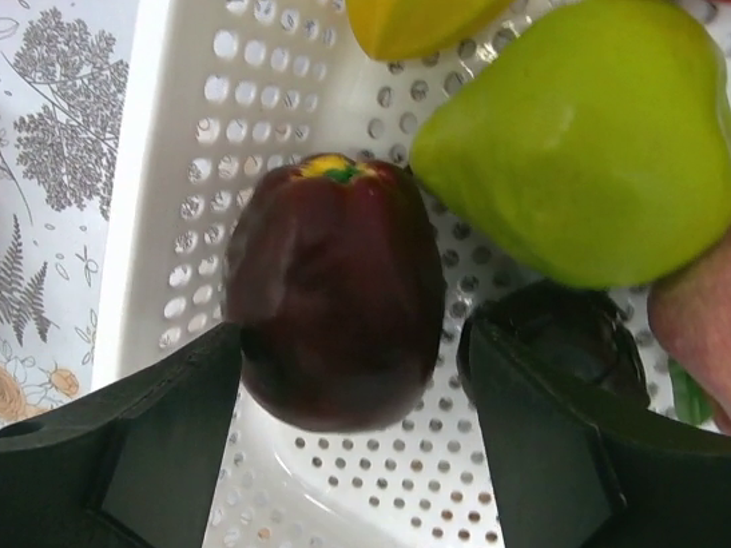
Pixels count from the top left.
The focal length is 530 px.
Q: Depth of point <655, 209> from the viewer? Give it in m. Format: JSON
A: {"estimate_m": 0.117}
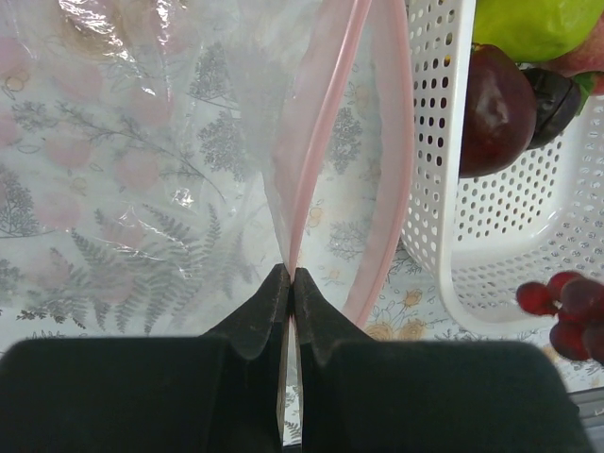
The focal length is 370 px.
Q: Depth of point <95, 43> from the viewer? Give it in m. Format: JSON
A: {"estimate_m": 0.211}
